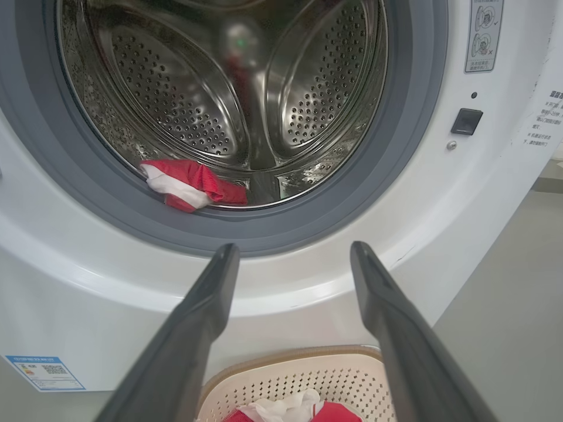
Pixel 541,97 is at a depth of 0.21 metres.
The basket located at 299,369 is at a depth of 0.41 metres.
The washing machine located at 65,281 is at a depth of 0.29 metres.
The clothes located at 191,184 is at a depth of 0.32 metres.
Pixel 134,317 is at a depth of 0.34 metres.
Pixel 481,93 is at a depth of 0.23 metres.
From the camera, pixel 275,223 is more distant than pixel 21,84 by 0.13 metres.
